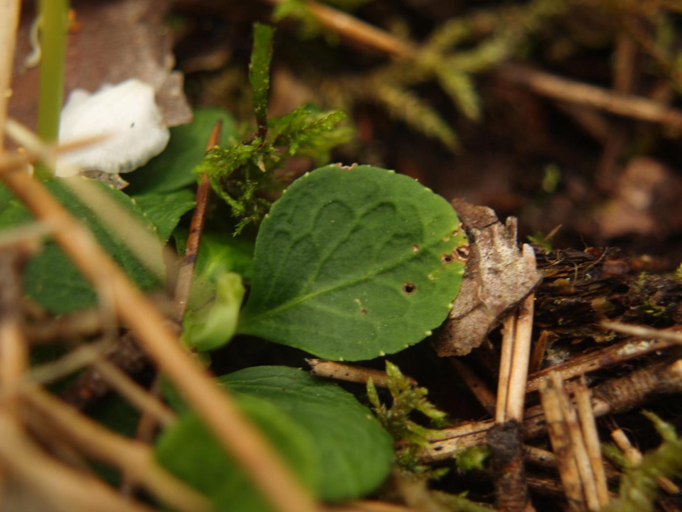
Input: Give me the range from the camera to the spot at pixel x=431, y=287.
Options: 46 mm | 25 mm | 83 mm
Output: 83 mm
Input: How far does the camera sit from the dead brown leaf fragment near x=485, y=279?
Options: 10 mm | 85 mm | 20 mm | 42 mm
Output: 85 mm
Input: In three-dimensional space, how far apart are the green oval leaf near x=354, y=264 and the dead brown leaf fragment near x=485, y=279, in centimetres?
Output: 1.5 cm
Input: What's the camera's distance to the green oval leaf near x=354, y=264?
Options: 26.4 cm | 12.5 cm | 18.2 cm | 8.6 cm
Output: 8.6 cm
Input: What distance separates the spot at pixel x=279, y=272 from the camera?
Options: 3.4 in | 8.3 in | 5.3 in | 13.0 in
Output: 3.4 in
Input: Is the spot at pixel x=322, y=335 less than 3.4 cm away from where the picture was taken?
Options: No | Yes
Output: No
